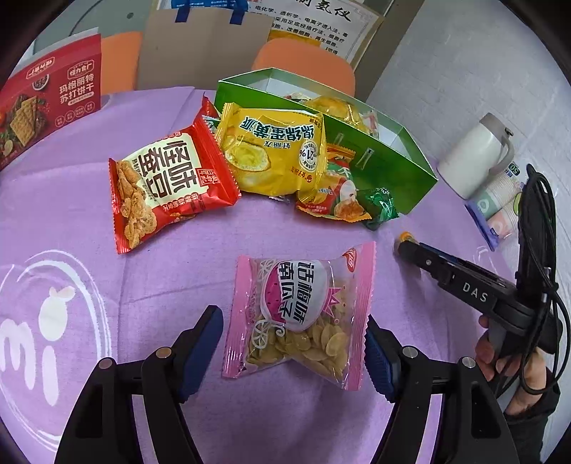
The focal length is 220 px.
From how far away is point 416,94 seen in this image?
0.601 meters

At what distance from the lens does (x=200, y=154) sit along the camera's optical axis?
143 millimetres

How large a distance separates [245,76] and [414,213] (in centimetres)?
31.0

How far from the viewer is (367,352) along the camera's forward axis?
0.282 ft

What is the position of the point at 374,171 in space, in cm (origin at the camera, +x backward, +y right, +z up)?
(-22.6, 10.0, 9.1)

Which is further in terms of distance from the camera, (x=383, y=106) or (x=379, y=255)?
(x=383, y=106)

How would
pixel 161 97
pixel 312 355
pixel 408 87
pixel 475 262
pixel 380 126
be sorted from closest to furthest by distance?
pixel 312 355, pixel 161 97, pixel 475 262, pixel 380 126, pixel 408 87

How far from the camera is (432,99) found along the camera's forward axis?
0.535m

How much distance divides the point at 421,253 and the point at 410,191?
101 mm

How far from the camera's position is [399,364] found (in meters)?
0.066

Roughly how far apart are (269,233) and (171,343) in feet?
0.350

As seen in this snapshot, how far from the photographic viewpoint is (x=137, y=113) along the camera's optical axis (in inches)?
8.53

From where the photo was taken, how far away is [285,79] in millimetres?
318

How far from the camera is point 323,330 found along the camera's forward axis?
0.093m

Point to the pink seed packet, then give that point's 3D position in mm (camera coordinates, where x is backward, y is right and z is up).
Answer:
(298, 314), at (-97, 5, -29)

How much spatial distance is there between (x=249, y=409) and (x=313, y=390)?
40mm

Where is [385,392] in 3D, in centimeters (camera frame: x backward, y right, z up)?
(-6.4, 3.7, -5.3)

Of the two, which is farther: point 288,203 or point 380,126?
point 380,126
